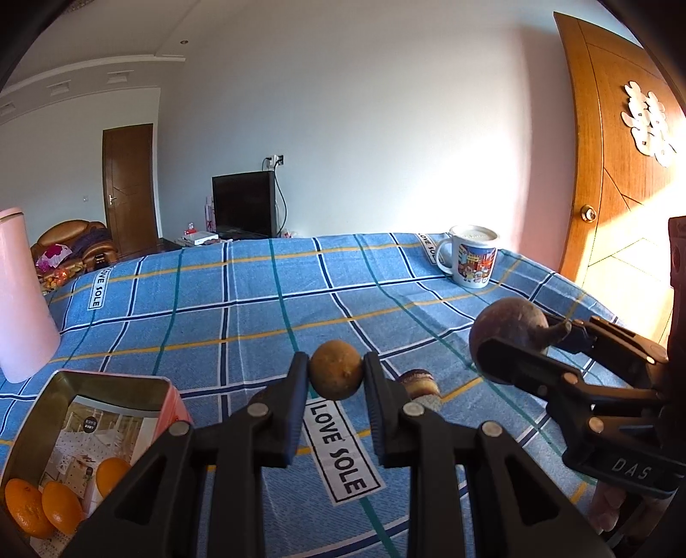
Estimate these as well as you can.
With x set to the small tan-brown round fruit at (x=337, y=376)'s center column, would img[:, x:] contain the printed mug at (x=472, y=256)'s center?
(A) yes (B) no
A
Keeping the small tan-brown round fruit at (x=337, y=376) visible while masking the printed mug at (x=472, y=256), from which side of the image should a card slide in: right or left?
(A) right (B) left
A
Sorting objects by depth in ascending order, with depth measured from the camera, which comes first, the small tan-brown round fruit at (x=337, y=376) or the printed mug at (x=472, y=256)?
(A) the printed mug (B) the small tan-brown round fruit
B
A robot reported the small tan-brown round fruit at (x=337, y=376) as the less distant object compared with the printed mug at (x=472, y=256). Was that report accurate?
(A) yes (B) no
A
